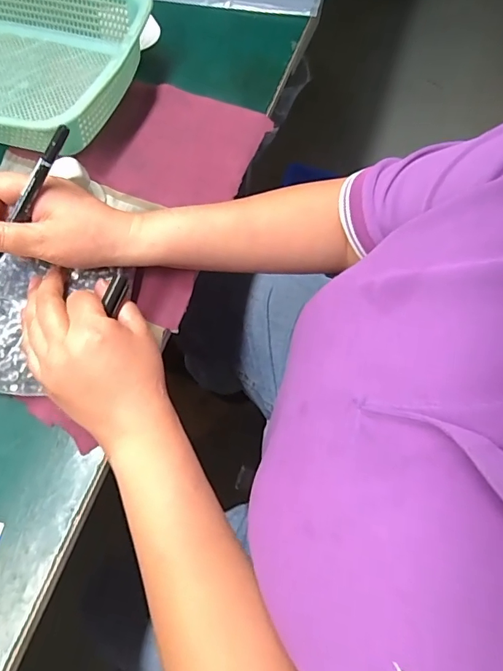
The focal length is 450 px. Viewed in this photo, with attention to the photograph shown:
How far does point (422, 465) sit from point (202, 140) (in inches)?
14.41

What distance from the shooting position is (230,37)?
0.517m

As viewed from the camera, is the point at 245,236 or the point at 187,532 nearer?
the point at 187,532

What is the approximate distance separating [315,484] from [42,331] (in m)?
0.196

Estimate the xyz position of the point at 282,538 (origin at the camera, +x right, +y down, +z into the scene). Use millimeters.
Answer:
(14, 102, 277)

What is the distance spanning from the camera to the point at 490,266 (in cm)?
23.0

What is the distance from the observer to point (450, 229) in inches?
10.35

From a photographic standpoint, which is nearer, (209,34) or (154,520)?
(154,520)

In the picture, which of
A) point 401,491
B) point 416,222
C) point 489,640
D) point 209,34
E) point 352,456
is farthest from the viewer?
point 209,34

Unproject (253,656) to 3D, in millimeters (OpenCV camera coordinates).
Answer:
(-2, 164, 289)

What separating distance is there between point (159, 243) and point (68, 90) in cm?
28.7

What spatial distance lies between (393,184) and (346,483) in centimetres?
20.6

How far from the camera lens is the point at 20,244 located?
11.70 inches

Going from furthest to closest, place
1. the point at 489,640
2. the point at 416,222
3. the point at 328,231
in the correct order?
the point at 328,231
the point at 416,222
the point at 489,640

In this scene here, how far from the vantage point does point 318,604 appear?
0.810 feet

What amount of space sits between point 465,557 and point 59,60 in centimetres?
58.4

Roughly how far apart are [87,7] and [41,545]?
52.6 centimetres

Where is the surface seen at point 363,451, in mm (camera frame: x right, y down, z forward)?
(55, 52, 254)

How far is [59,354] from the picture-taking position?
0.291 m

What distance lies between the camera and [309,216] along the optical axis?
35.8 cm

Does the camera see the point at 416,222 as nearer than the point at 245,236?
Yes

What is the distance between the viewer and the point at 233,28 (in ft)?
1.695

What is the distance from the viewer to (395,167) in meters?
0.337
